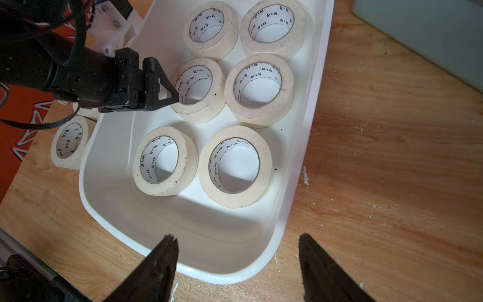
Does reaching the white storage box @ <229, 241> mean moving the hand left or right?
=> Left
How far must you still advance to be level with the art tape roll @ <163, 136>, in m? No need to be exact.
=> 0.22 metres
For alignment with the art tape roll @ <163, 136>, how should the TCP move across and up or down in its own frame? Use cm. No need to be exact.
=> Left: 13 centimetres, then down: 3 centimetres
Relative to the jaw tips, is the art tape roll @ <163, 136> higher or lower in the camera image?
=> Higher
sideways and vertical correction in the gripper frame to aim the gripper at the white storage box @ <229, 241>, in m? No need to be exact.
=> Left: 0.01 metres, then down: 0.14 metres
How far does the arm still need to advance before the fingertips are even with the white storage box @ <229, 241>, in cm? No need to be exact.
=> 10 centimetres
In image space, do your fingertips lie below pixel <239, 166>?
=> Yes
